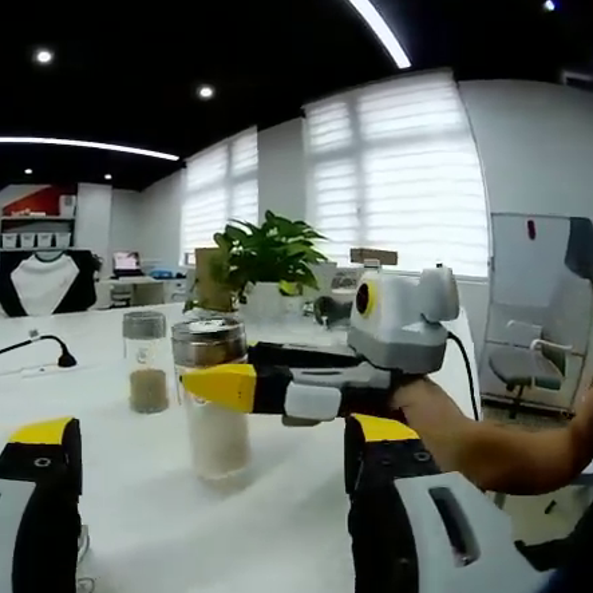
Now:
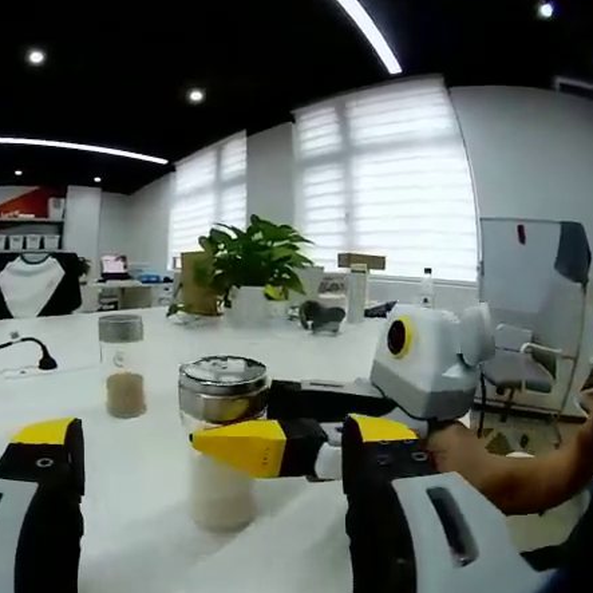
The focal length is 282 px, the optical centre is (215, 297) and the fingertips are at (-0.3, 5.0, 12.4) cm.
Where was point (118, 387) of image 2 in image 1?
[141, 383]
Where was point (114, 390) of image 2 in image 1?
[137, 385]
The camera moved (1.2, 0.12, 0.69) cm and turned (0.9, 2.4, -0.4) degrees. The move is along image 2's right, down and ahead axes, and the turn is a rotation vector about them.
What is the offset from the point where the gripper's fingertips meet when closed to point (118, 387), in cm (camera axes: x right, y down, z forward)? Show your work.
Match in image 1: (141, 383)
Lens distortion: small
With the camera's turn undone = (141, 383) rotated by (-0.9, -2.4, 0.4) degrees = (127, 388)
Disparity in x = 127 - 118 = 9 px, too small to triangulate
Depth ~ 30.5 cm
Right of the camera ~ -11.3 cm
Down from the camera ~ 10.6 cm
From the fingertips = (right, down, depth) - fingertips = (-11.3, 10.6, 30.5) - (-0.3, 5.0, 12.4) = (-11.0, 5.6, 18.1) cm
Is that point where the fingertips would close? no
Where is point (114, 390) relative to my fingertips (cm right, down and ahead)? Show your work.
Match in image 1: (137, 385)
Lens distortion: too large to triangulate
Depth ~ 30.6 cm
Right of the camera ~ -11.9 cm
Down from the camera ~ 11.0 cm
From the fingertips = (right, down, depth) - fingertips = (-11.9, 11.0, 30.6) - (-0.3, 5.0, 12.4) = (-11.6, 6.0, 18.2) cm
Is that point where the fingertips would close? no
